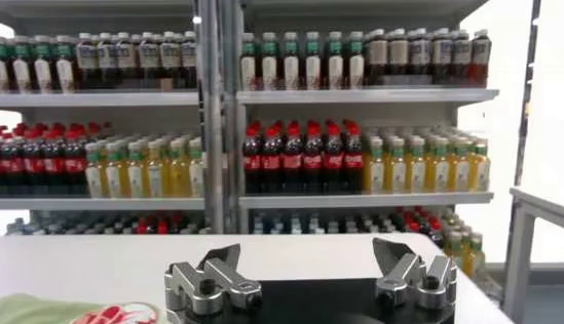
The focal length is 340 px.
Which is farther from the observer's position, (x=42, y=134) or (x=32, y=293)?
(x=42, y=134)

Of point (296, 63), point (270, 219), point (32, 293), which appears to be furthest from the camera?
point (270, 219)

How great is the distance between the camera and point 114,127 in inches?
60.17

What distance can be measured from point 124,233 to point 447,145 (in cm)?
121.5

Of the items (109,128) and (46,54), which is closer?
(46,54)

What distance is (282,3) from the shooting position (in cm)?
122.8

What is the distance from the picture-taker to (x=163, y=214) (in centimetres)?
137.3

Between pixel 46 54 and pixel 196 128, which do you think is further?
pixel 196 128

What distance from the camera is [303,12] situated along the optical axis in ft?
4.442

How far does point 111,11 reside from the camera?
4.435 ft

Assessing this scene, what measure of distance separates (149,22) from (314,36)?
731 millimetres

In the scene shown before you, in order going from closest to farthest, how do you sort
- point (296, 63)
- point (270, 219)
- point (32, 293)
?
point (32, 293) < point (296, 63) < point (270, 219)

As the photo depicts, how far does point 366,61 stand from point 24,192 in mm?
1299

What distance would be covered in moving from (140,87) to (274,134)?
49.8cm

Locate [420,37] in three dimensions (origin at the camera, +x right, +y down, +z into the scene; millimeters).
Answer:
(471, -422, 1144)

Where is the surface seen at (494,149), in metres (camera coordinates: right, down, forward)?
(0.990, -0.060, 1.531)

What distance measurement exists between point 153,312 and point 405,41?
3.596 feet

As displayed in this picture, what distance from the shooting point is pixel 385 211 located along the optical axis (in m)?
1.370

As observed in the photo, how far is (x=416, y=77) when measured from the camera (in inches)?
45.51

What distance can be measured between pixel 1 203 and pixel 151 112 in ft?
2.032

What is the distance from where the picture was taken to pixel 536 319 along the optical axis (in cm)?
151.5

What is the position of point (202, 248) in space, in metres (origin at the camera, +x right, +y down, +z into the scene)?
(-0.139, 0.153, 0.603)

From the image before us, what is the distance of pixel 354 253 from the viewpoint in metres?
0.563
